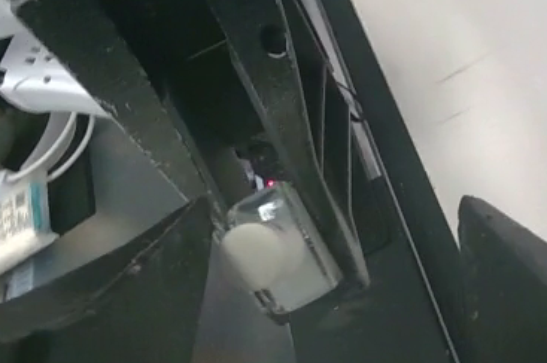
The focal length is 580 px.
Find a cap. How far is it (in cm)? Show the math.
Pixel: (252, 252)
Edge pixels: (237, 268), (284, 233)
Apparent span = √((284 - 237)² + (268 - 233)²) = 59 px
Actual span ≈ 1.5 cm
Distance = focal length × actual span / apparent span = 580 × 1.5 / 59 = 14.7 cm
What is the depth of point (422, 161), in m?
0.518
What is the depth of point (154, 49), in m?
0.181
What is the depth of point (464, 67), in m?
0.539
